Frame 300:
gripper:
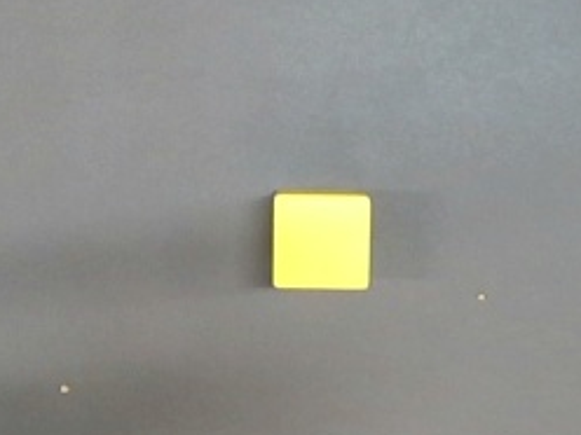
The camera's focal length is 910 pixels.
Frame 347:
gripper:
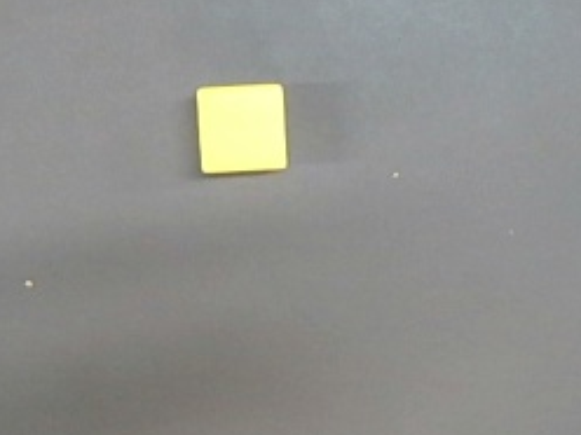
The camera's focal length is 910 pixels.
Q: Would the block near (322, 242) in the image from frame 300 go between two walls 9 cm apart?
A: yes
